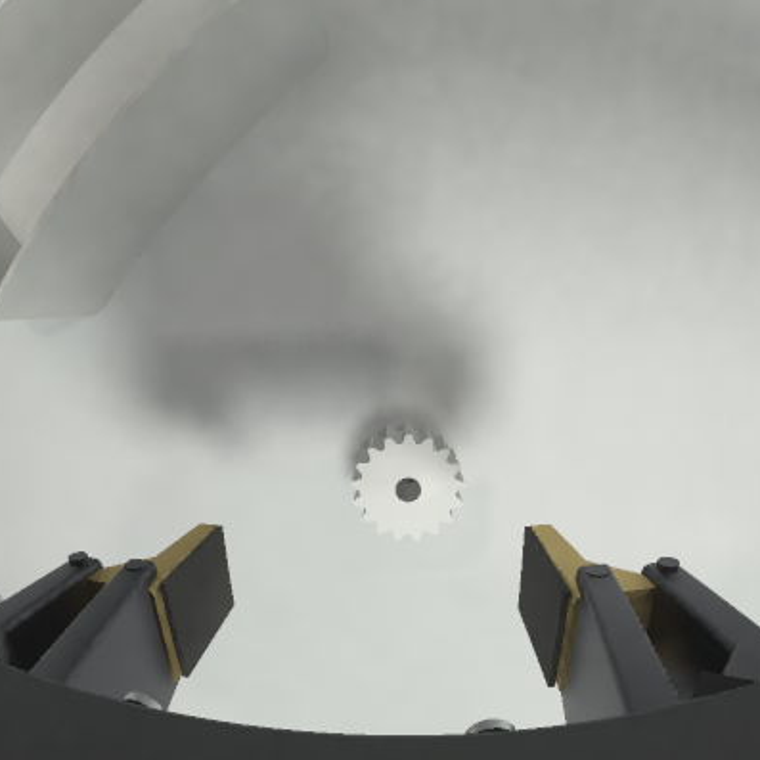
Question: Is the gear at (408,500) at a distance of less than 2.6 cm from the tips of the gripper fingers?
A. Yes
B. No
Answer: B

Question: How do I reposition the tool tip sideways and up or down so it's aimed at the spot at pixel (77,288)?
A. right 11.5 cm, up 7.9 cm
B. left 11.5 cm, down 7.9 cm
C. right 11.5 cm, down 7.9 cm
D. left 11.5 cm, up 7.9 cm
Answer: D

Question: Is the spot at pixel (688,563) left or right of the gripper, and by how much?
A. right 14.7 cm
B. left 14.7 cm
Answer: A

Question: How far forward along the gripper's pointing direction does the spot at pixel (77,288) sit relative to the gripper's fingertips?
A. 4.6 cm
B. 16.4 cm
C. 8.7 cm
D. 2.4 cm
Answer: A

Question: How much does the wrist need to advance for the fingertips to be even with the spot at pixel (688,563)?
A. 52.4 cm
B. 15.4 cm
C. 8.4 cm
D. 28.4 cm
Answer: C

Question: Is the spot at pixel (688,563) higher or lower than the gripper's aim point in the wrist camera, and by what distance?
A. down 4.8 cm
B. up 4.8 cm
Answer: A

